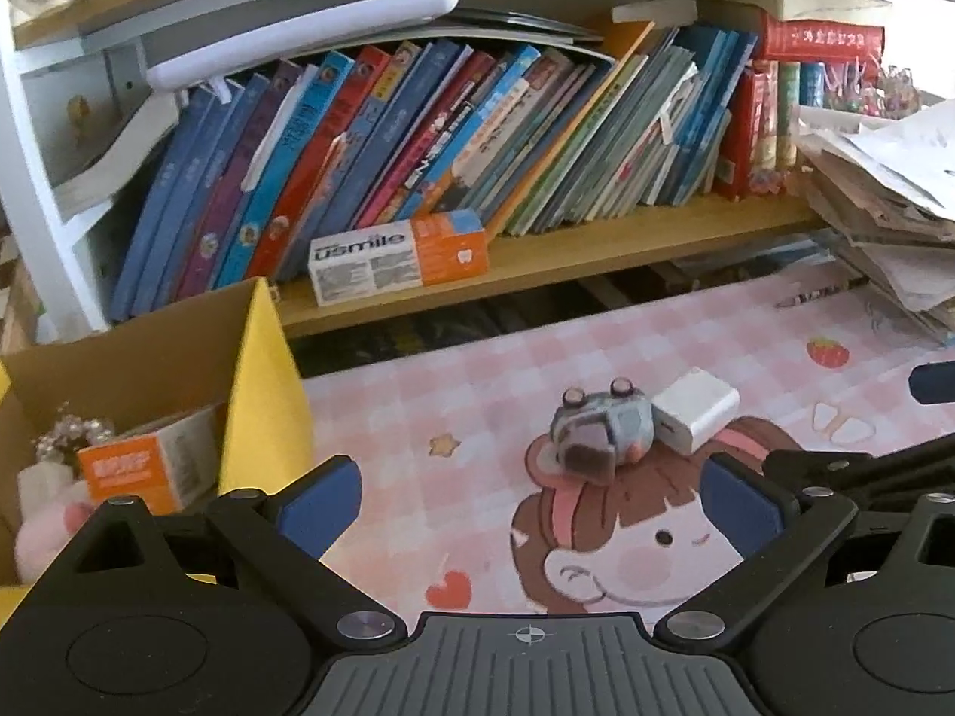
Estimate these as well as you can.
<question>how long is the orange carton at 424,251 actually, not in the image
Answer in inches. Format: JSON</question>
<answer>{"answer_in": 5.7}</answer>
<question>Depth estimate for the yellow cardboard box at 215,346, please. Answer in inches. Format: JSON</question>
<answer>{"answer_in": 13.0}</answer>
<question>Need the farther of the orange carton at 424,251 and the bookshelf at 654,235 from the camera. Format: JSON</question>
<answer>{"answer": "bookshelf"}</answer>
